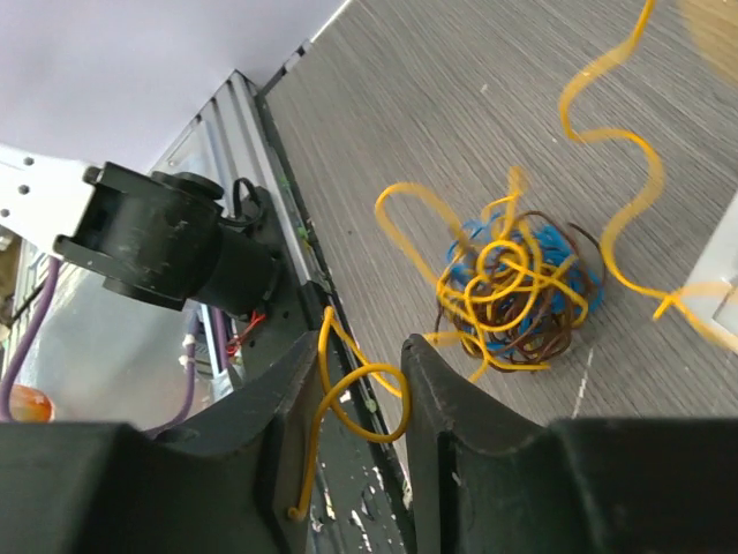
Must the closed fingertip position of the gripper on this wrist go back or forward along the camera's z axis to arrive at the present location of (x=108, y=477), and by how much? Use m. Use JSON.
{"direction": "back", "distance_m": 0.116}

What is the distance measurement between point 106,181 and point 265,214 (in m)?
0.155

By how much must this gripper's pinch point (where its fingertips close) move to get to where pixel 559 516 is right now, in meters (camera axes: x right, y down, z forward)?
(0.016, -0.003, -0.115)

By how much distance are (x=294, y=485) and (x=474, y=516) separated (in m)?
0.040

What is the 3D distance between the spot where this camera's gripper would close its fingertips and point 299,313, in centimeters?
23.2

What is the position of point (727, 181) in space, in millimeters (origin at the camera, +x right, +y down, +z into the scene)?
(169, -45, 233)

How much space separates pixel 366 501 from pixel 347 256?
17.0 centimetres

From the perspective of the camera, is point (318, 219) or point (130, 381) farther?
point (130, 381)

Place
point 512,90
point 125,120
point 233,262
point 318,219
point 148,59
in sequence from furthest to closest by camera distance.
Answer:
point 125,120, point 148,59, point 318,219, point 233,262, point 512,90

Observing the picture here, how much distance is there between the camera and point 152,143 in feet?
2.081

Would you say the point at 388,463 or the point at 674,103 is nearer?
the point at 674,103

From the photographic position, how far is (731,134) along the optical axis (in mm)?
239

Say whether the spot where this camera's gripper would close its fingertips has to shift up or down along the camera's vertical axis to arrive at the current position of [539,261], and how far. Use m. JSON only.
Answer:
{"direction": "up", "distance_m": 0.028}

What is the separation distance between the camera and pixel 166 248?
0.311 meters

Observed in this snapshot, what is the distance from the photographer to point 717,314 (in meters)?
0.187

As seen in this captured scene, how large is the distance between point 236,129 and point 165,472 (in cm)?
55.1

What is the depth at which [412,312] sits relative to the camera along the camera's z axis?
0.323 m

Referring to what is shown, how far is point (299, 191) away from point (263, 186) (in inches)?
2.01

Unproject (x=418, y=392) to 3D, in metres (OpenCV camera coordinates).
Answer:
(0.010, 0.023, 0.098)

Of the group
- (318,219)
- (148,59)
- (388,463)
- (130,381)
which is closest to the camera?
(388,463)

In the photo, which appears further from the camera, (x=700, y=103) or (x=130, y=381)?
(x=130, y=381)

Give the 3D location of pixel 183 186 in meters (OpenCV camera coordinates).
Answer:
(-0.124, -0.061, 0.334)

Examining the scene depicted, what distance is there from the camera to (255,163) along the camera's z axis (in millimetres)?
502

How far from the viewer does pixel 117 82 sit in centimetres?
56.5

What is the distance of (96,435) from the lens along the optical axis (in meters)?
0.034

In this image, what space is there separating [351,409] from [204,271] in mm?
139

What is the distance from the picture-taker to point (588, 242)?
0.265 m
